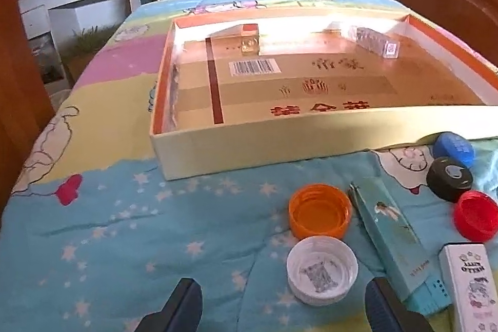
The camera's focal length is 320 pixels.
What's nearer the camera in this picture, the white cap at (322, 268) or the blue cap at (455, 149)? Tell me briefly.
The white cap sits closer.
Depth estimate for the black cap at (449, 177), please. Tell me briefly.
Around 169 mm.
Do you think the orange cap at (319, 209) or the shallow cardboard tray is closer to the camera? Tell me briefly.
The orange cap is closest.
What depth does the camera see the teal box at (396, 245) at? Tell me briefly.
I'd say 141 mm.
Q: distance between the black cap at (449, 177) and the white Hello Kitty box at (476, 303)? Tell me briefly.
About 79 mm, straight-line.
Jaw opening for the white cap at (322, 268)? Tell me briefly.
About 31 mm, judging by the image.
